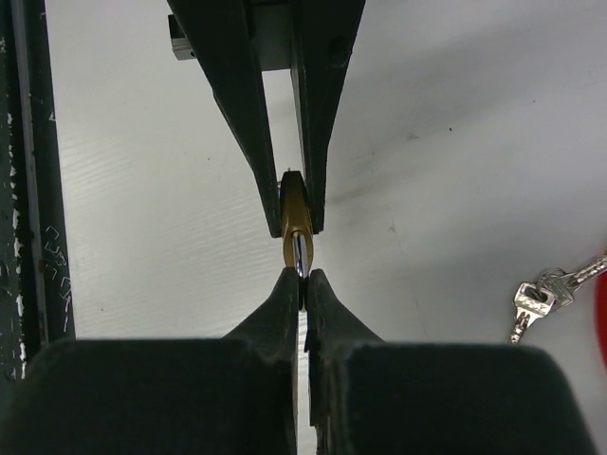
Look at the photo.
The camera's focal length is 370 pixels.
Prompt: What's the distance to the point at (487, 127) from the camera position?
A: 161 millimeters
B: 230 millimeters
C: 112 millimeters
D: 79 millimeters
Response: B: 230 millimeters

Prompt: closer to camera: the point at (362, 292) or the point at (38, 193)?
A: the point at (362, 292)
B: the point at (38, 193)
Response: A: the point at (362, 292)

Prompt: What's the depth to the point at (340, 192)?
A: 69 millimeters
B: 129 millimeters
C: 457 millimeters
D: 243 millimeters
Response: D: 243 millimeters

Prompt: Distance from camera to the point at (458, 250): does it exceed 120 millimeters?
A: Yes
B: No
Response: A: Yes

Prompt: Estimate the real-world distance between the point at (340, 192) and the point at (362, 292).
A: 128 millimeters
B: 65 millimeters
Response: B: 65 millimeters

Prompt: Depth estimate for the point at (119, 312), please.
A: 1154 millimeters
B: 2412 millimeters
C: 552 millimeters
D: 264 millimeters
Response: D: 264 millimeters

